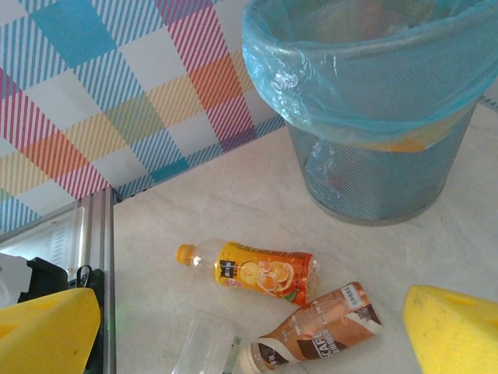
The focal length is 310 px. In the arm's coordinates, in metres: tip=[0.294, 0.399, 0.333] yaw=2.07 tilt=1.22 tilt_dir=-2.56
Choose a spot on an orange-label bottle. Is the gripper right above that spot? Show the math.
Orange-label bottle: at (260, 273)
Spot straight below the gripper: below the picture
Offset right in the picture ≈ -0.048 m
Offset up in the picture ≈ 0.144 m
Picture right, in the arm's axes = (cos(yaw), sin(yaw)) = (cos(2.07), sin(2.07)) = (-0.479, 0.878)
Picture up, in the arm's axes = (-sin(yaw), cos(yaw)) = (-0.878, -0.479)
Move = offset right · picture right + offset up · picture up = -0.048 · (-0.479, 0.878) + 0.144 · (-0.878, -0.479) = (-0.103, -0.111) m
Goal = tip + move = (0.294, 0.399) + (-0.103, -0.111) = (0.191, 0.288) m
Length of the move = √((-0.103)² + (-0.111)²) = 0.151 m
Lined up (within 0.02 m)? 0.151 ≥ 0.02, so no
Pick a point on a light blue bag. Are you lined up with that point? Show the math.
Light blue bag: at (350, 74)
Spot straight below the gripper: below the picture
Offset right in the picture ≈ 0.075 m
Offset up in the picture ≈ 0.196 m
Picture right, in the arm's axes = (cos(yaw), sin(yaw)) = (cos(2.07), sin(2.07)) = (-0.479, 0.878)
Picture up, in the arm's axes = (-sin(yaw), cos(yaw)) = (-0.878, -0.479)
Move = offset right · picture right + offset up · picture up = 0.075 · (-0.479, 0.878) + 0.196 · (-0.878, -0.479) = (-0.208, -0.028) m
Goal = tip + move = (0.294, 0.399) + (-0.208, -0.028) = (0.086, 0.371) m
Length of the move = √((-0.208)² + (-0.028)²) = 0.210 m
Lined up (within 0.02 m)? 0.210 ≥ 0.02, so no
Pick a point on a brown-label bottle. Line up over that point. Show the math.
Brown-label bottle: at (315, 326)
Spot straight below the gripper: below the picture
Offset right in the picture ≈ 0.010 m
Offset up in the picture ≈ 0.077 m
Picture right, in the arm's axes = (cos(yaw), sin(yaw)) = (cos(2.07), sin(2.07)) = (-0.479, 0.878)
Picture up, in the arm's axes = (-sin(yaw), cos(yaw)) = (-0.878, -0.479)
Move = offset right · picture right + offset up · picture up = 0.010 · (-0.479, 0.878) + 0.077 · (-0.878, -0.479) = (-0.072, -0.028) m
Goal = tip + move = (0.294, 0.399) + (-0.072, -0.028) = (0.222, 0.371) m
Length of the move = √((-0.072)² + (-0.028)²) = 0.077 m
Lined up before moving (within 0.02 m)? 0.077 ≥ 0.02, so no
